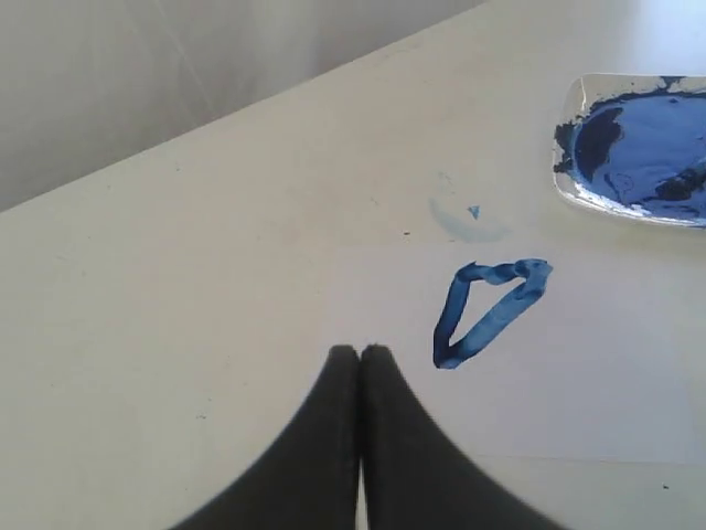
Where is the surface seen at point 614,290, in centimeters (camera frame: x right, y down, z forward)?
(22.8, 4.4, 47.6)

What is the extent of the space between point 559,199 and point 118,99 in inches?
23.16

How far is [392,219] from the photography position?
59.6 centimetres

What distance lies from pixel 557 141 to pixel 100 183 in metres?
0.596

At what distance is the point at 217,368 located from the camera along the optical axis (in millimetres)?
506

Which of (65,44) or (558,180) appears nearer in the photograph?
(558,180)

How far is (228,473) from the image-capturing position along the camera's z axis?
43.3 centimetres

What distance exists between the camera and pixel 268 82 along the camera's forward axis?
83.3 cm

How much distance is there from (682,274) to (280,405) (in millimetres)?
364

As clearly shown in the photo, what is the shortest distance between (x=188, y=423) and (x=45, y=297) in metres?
0.268

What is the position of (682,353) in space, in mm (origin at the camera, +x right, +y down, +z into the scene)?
(256, 88, 425)

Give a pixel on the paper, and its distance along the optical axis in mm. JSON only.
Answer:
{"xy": [618, 399], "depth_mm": 410}

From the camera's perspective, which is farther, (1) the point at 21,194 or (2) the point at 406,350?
(1) the point at 21,194

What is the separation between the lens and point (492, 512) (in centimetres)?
6.2

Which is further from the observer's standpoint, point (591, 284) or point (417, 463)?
point (591, 284)

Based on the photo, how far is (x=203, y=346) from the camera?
0.527m

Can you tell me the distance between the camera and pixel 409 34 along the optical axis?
35.10 inches

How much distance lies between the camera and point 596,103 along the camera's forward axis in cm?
63.8
